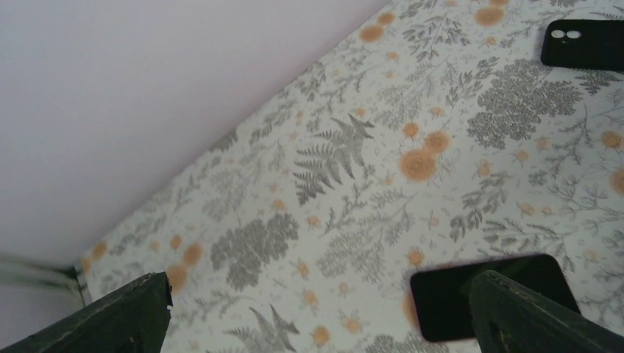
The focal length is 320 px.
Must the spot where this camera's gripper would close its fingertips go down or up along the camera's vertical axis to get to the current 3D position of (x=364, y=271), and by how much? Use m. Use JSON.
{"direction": "down", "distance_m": 0.078}

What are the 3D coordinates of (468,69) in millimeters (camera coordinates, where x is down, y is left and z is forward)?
(-153, -223, 454)

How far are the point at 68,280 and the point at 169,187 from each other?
221 mm

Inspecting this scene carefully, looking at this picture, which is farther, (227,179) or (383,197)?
(227,179)

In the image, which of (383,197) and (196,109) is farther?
(196,109)

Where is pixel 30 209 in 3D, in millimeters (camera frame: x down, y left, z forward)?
(45, 380, 424)

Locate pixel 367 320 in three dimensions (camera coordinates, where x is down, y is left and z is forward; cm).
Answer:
(15.8, -5.9, 34.8)

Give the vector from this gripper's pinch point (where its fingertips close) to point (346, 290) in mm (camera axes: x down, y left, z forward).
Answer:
(98, -36, 273)

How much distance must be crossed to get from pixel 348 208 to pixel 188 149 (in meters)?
0.284

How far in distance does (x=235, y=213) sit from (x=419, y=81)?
1.088ft

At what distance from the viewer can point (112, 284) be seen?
1.521 ft

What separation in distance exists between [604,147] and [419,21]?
317 mm

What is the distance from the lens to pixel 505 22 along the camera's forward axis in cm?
47.3

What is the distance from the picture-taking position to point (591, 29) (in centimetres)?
42.2

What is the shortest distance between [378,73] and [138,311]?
0.484m

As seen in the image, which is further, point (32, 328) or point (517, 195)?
point (32, 328)

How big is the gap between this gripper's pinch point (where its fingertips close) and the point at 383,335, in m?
0.286

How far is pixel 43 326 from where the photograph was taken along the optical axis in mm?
438

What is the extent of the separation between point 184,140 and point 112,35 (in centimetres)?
18.4

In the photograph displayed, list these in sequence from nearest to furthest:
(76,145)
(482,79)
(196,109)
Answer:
(76,145) < (482,79) < (196,109)

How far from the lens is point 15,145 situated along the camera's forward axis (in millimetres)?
364

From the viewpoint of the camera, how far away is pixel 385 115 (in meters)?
0.460

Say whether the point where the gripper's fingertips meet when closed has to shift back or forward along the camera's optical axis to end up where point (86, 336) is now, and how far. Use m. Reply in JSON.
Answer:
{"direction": "back", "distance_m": 0.033}

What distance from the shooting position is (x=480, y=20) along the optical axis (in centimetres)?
48.8

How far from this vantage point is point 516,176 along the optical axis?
0.370 m

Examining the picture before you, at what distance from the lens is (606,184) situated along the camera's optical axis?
0.340 metres

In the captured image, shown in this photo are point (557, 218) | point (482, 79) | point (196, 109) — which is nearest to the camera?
point (557, 218)
